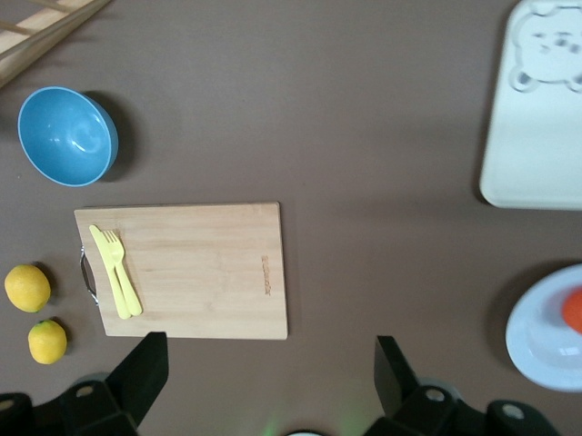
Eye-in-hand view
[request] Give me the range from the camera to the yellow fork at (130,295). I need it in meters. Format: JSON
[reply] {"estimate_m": 0.593}
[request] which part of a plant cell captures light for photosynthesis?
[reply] the chloroplast
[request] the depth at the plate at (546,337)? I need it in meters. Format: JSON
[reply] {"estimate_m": 0.560}
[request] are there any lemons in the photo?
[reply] yes, there are
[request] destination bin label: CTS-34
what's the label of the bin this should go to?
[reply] it's CTS-34
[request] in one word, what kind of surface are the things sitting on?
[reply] table
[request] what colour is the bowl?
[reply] the bowl is blue.
